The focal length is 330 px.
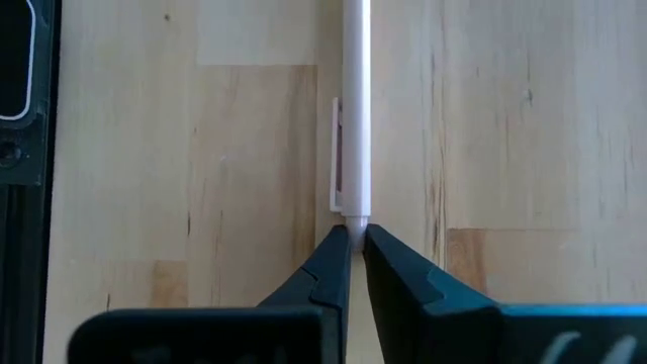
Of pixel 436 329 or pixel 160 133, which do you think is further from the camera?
pixel 160 133

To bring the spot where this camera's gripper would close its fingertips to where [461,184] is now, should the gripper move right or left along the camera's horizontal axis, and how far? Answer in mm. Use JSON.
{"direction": "right", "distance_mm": 33}

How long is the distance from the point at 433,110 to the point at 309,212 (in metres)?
0.05

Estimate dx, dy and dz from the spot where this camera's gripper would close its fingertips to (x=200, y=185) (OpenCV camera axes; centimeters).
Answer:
(-5.3, -1.8, 0.0)

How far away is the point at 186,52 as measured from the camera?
0.363 ft

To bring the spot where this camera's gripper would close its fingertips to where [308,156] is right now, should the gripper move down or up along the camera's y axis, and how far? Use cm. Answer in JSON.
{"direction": "up", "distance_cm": 2.7}

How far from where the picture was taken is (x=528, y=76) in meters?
0.11

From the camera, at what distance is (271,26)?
0.11 metres

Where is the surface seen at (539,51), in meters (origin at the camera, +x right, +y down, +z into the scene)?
(0.070, -0.044, 0.108)

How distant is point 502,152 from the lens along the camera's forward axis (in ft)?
0.35

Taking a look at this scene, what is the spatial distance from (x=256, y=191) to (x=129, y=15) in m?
0.07

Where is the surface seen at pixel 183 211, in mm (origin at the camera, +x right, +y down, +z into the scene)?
(-48, 10, 109)

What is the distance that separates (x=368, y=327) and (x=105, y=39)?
5.17 inches

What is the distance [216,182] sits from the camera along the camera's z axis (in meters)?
0.11

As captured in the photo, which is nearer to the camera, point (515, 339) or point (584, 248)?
point (515, 339)

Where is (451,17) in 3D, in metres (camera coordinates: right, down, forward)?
(0.041, -0.055, 0.109)

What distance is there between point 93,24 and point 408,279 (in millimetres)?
130

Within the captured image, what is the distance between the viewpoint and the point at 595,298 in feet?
0.35

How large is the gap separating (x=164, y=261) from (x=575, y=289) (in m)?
0.14

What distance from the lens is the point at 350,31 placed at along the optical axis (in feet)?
0.35

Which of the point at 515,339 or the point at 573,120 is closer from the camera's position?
the point at 515,339

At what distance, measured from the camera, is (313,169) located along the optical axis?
10.9cm

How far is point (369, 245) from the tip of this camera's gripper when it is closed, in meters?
0.02

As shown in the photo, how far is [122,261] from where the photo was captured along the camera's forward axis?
4.30 inches

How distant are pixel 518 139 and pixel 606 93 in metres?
0.03
